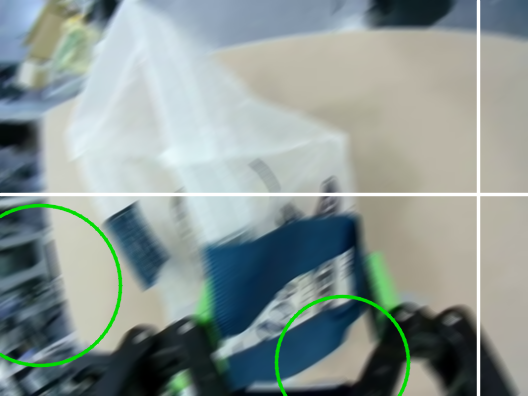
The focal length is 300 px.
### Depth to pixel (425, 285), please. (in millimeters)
It's about 343mm away.

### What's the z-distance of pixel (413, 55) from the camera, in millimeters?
327mm or so.

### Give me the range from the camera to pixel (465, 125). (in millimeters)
Close to 309mm.

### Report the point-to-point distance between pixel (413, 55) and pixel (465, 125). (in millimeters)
The distance is about 114mm.

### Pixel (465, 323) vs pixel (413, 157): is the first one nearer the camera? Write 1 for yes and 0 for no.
1

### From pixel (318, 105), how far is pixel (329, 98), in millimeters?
Around 18mm, point to point.

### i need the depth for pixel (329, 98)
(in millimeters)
382mm or so.

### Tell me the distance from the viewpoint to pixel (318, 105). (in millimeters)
Around 390mm.

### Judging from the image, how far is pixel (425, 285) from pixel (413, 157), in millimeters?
Best guess: 167mm.

